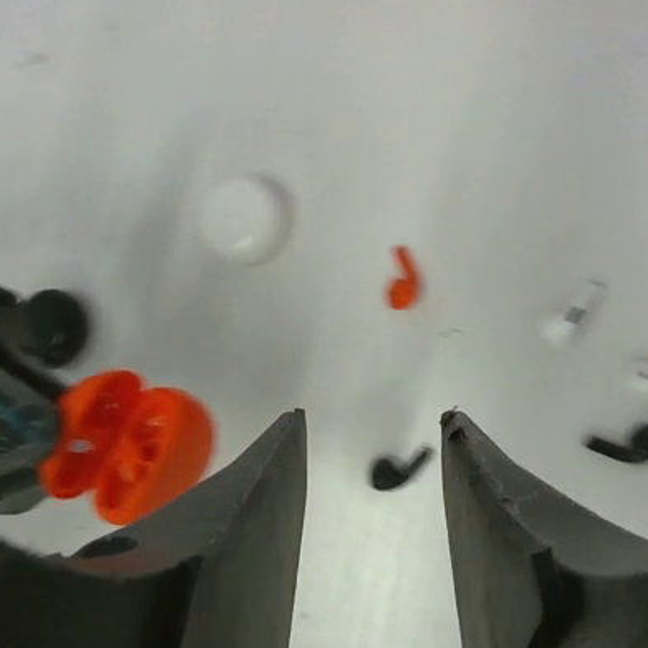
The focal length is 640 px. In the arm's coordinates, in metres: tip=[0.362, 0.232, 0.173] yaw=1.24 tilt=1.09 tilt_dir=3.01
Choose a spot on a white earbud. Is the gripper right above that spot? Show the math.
White earbud: pixel (647, 378)
Going straight down, the gripper lands at: (498, 441)
Error right in the image ≈ 0.066 m
Error up in the image ≈ 0.026 m
Image right, in the arm's axes = (cos(yaw), sin(yaw)) = (cos(1.24), sin(1.24)) = (0.325, 0.946)
Image up, in the arm's axes = (-sin(yaw), cos(yaw)) = (-0.946, 0.325)
Move = error right × image right + error up × image up = 0.066 × (0.325, 0.946) + 0.026 × (-0.946, 0.325) = (-0.003, 0.071) m
New position = tip + move = (0.362, 0.232) + (-0.003, 0.071) = (0.359, 0.303) m
Distance to move = √((-0.003)² + 0.071²) = 0.071 m
Lined up (within 0.02 m)? 0.071 ≥ 0.02, so no
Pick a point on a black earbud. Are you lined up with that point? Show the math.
Black earbud: pixel (642, 448)
Going straight down, the gripper lands at: (498, 441)
Error right in the image ≈ 0.062 m
Error up in the image ≈ -0.004 m
Image right, in the arm's axes = (cos(yaw), sin(yaw)) = (cos(1.24), sin(1.24)) = (0.325, 0.946)
Image up, in the arm's axes = (-sin(yaw), cos(yaw)) = (-0.946, 0.325)
Move = error right × image right + error up × image up = 0.062 × (0.325, 0.946) + (-0.004) × (-0.946, 0.325) = (0.024, 0.057) m
New position = tip + move = (0.362, 0.232) + (0.024, 0.057) = (0.386, 0.289) m
Distance to move = √(0.024² + 0.057²) = 0.062 m
Lined up (within 0.02 m)? 0.062 ≥ 0.02, so no
